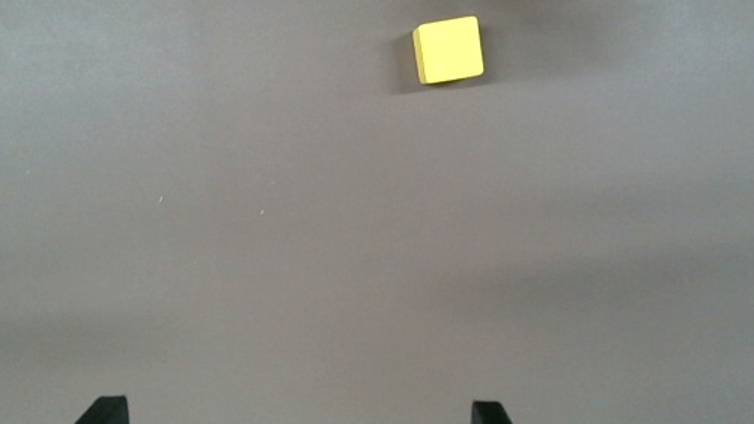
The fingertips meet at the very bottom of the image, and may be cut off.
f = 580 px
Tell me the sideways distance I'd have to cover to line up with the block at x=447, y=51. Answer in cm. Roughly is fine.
10 cm right
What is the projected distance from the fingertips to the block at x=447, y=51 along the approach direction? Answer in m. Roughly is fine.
0.35 m
